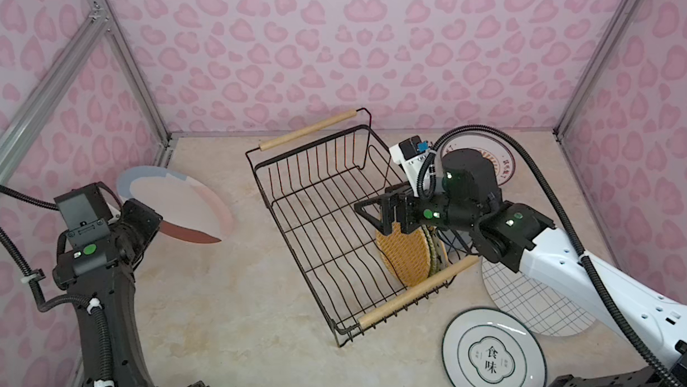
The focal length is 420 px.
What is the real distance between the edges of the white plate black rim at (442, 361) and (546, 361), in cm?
20.2
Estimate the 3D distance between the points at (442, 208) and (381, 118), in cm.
62.5
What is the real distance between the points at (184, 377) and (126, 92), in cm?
70.8
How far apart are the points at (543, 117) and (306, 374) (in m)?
0.962
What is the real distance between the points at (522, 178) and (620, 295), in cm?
69.7
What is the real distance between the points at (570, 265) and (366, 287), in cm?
48.1
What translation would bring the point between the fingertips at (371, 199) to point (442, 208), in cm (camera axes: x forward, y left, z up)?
-10.2, -10.2, -0.7
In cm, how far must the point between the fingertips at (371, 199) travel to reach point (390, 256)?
25.5
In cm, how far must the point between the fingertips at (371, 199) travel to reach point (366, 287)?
25.8
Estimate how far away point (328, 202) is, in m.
1.050
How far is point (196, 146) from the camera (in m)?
1.212
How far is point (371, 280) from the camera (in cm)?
90.6
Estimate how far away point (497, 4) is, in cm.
97.5
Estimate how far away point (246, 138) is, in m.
1.225
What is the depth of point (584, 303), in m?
0.495
